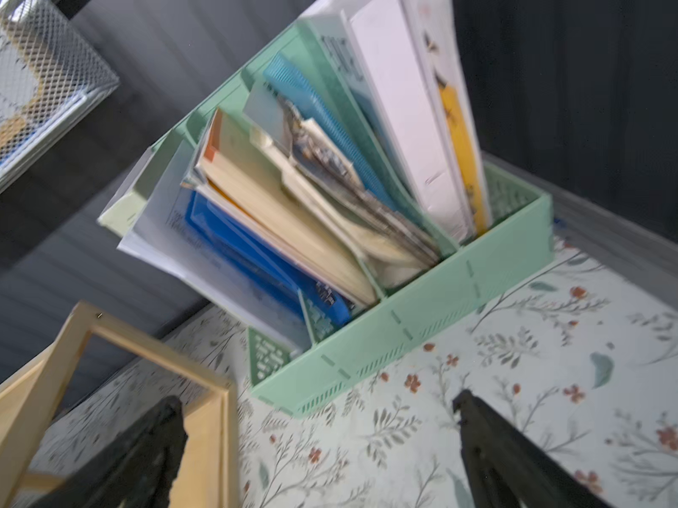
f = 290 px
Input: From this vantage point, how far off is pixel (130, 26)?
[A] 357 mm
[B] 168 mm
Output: A
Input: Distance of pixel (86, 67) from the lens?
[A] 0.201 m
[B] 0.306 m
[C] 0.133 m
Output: B
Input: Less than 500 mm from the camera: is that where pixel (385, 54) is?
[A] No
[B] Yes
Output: B
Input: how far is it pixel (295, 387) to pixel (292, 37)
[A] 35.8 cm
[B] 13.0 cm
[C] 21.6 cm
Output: A
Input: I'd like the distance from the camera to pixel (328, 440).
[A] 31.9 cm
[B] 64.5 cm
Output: A
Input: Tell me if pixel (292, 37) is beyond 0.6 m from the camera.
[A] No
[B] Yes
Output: A
